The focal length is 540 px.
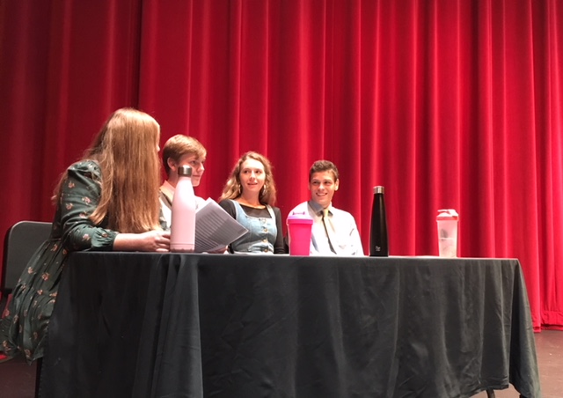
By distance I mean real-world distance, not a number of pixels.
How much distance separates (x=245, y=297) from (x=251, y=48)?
3030 mm

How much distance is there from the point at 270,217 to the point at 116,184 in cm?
133

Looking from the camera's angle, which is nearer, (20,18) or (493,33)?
(20,18)

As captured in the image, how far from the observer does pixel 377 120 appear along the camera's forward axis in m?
4.20

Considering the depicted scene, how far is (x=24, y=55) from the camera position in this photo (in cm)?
330

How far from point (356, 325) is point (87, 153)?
39.0 inches

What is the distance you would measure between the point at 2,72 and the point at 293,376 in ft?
9.80

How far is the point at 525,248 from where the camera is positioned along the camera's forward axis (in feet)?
14.2

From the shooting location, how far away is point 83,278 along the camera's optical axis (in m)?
1.32

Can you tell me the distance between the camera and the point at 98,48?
134 inches

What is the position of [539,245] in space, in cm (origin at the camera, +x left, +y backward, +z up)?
(-212, -441, -38)

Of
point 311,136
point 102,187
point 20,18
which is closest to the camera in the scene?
point 102,187

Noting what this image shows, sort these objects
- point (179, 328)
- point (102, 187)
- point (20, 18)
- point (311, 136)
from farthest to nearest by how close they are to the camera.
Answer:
1. point (311, 136)
2. point (20, 18)
3. point (102, 187)
4. point (179, 328)

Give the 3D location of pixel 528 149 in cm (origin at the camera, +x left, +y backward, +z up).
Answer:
(-202, -440, 41)

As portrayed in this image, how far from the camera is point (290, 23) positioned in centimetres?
392

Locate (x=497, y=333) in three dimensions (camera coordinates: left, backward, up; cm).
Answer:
(-65, -162, -40)

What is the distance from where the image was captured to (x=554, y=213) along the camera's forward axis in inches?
175

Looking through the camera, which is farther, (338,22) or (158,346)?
(338,22)

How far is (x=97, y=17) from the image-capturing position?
11.2 feet

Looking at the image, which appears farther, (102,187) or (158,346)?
(102,187)

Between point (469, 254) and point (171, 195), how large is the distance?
2.70 metres

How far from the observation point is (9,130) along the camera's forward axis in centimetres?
322

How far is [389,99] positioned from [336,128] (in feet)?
1.68
